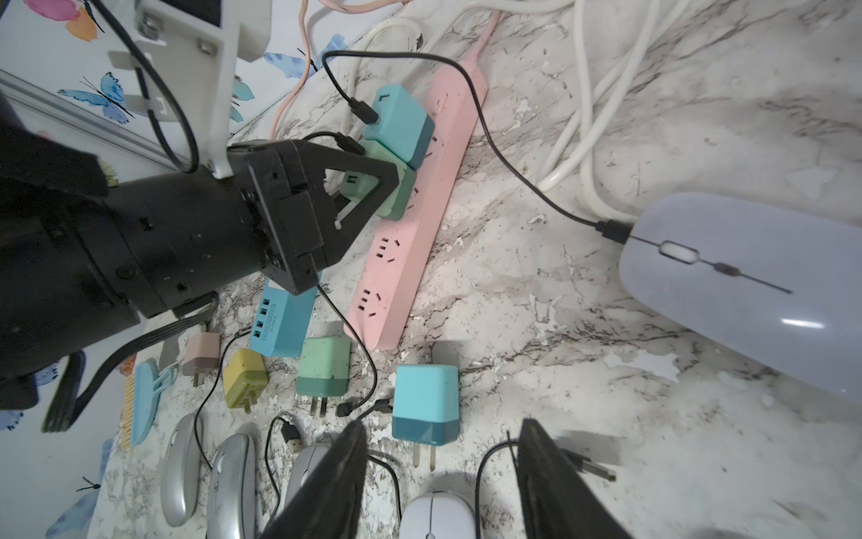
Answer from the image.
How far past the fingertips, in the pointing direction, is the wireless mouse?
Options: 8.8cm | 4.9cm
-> 4.9cm
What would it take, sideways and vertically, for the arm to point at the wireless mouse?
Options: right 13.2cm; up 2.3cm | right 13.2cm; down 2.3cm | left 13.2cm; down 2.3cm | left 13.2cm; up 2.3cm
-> right 13.2cm; up 2.3cm
